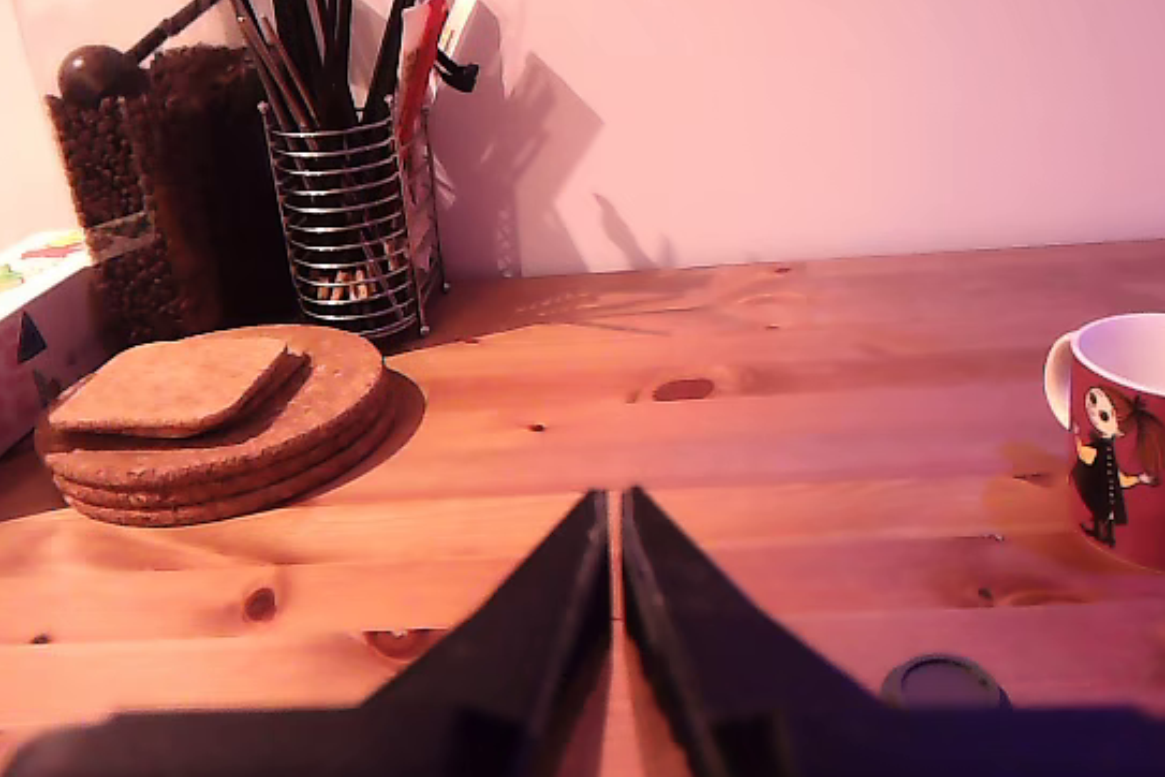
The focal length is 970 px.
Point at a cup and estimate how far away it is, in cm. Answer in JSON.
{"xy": [1151, 391], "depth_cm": 35.4}
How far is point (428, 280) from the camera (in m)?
0.717
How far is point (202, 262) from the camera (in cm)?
61.2
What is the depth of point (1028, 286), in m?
0.660
